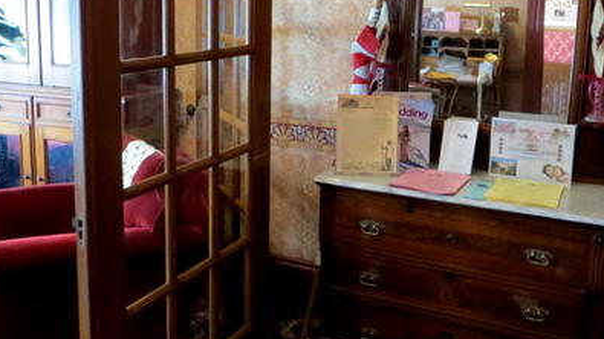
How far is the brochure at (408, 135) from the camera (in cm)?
244.7
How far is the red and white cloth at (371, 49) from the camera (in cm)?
246.3
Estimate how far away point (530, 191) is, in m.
2.143
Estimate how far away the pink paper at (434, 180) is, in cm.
227.3
